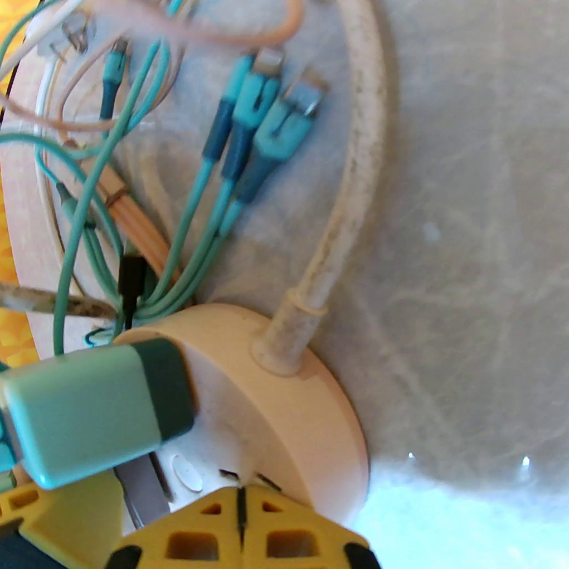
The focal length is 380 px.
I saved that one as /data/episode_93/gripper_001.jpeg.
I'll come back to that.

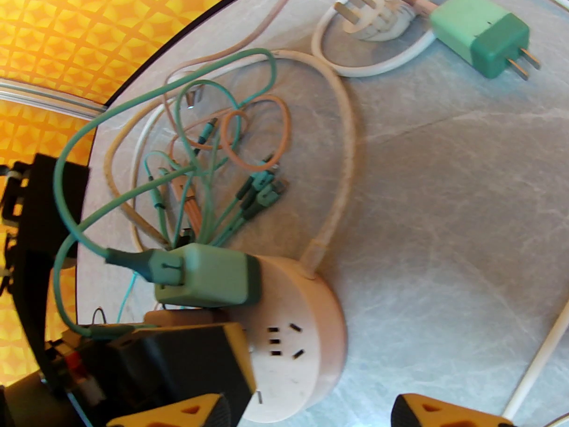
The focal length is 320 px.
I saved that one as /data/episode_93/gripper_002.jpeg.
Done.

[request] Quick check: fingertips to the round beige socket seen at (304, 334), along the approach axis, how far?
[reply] 5.8cm.
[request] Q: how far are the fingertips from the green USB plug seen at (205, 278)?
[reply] 7.7cm.
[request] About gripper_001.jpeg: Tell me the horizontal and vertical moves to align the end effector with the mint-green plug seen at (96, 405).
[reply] Left: 3.2cm, then up: 3.1cm.
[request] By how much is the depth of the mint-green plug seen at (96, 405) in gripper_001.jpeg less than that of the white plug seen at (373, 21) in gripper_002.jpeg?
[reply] 6.3cm.
